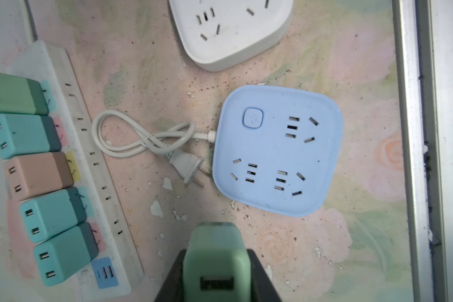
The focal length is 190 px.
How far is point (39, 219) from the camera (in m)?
0.189
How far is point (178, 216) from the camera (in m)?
0.229
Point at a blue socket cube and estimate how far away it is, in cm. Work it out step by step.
Pixel: (277, 151)
Opposite edges: (216, 134), (336, 162)
Size in pixels = √((336 − 216)² + (162 − 134)²) = 123 px
Real size ≈ 10.0 cm
Distance from the camera = focal length × real size / size in pixels = 190 × 10.0 / 123 = 15.4 cm
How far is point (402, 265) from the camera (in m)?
0.167
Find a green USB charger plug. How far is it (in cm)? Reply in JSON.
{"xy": [217, 253], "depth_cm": 7.0}
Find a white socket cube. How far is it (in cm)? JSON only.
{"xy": [230, 12], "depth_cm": 15.7}
